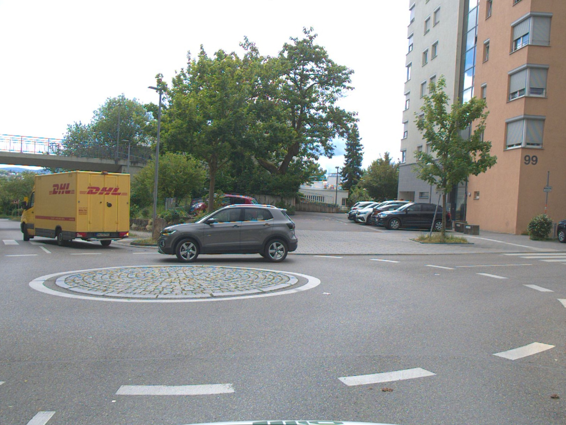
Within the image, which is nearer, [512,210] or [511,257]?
[511,257]

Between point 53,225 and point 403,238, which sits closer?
point 53,225

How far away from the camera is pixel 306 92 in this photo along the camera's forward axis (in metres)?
52.9

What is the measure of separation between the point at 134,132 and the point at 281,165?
14.9 meters

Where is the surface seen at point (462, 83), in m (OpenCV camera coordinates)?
(13.70, -9.38, 43.85)

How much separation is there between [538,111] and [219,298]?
2839 cm

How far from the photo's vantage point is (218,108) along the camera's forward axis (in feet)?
99.8

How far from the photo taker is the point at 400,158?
64300mm

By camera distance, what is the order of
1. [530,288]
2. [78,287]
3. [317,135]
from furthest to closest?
[317,135]
[530,288]
[78,287]

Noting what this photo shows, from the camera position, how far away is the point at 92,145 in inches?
2109

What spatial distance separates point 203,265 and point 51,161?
34037 millimetres

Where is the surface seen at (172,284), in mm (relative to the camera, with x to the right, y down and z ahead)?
(-2069, 1283, 10646)

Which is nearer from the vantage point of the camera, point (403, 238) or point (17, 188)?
point (403, 238)

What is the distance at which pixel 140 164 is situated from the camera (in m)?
48.2

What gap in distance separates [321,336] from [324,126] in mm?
50577

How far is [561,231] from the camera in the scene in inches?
1016

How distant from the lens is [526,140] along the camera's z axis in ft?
107

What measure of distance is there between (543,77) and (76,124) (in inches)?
1629

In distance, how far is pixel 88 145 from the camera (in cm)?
5455

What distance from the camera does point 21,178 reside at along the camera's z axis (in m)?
76.8

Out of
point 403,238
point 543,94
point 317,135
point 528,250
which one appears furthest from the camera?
point 317,135

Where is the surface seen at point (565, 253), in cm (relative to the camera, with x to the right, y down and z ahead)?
(964, 133, 1975)

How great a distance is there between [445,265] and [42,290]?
1052 cm
